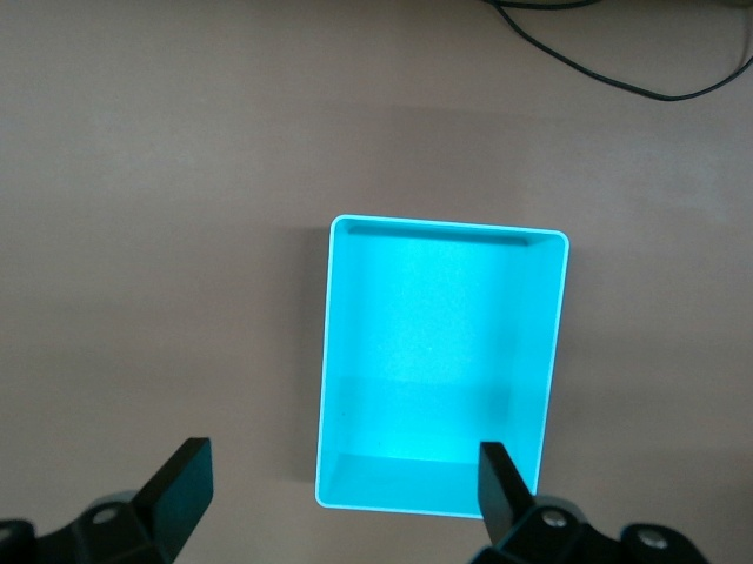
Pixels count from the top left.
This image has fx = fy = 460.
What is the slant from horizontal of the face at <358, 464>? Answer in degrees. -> 87°.
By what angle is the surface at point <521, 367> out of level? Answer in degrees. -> 88°.
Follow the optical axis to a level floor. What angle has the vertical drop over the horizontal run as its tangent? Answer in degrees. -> 84°.
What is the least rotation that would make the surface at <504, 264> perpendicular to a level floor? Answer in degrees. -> 87°.
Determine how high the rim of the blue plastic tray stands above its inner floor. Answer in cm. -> 11.5 cm.
